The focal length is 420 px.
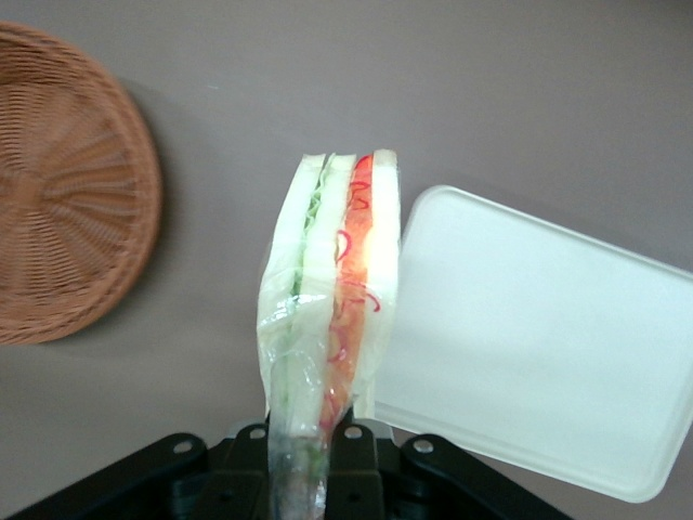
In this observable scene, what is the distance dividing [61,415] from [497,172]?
1.785 ft

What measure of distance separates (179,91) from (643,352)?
0.58 m

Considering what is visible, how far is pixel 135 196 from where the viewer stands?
42.8cm

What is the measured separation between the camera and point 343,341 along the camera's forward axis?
0.446 ft

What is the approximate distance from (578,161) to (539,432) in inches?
11.89

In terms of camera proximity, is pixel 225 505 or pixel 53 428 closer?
pixel 225 505

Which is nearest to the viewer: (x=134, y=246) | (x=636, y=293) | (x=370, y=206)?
(x=370, y=206)

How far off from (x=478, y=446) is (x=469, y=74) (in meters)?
0.41

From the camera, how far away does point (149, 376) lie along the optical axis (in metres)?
0.46

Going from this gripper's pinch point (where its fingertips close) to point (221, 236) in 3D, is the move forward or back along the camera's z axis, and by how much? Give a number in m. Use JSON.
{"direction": "forward", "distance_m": 0.283}

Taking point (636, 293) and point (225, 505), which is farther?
point (636, 293)

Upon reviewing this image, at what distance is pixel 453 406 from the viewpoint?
466 mm

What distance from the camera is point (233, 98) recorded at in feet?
1.42

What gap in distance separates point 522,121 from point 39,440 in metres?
0.63

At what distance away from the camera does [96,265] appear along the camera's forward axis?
433mm

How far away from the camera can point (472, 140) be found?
1.454 feet

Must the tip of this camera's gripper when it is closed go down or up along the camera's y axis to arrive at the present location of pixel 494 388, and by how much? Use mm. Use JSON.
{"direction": "down", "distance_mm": 84}

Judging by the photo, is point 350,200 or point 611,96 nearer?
point 350,200

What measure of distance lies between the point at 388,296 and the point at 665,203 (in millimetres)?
458

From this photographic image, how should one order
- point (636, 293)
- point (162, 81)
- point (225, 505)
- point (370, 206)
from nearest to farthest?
1. point (225, 505)
2. point (370, 206)
3. point (162, 81)
4. point (636, 293)

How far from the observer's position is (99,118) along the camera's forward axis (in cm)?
41.9

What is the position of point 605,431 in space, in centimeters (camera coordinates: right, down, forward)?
(29.0, 18.8, 47.3)

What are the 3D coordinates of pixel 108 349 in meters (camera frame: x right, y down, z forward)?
(-0.262, 0.091, 0.454)

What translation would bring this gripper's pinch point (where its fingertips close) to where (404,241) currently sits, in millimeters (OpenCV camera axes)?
(71, -79, 285)

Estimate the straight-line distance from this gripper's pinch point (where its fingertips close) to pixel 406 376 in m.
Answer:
0.32

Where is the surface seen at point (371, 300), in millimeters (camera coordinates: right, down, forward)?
(8, 12, 142)

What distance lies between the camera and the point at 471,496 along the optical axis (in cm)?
9.0
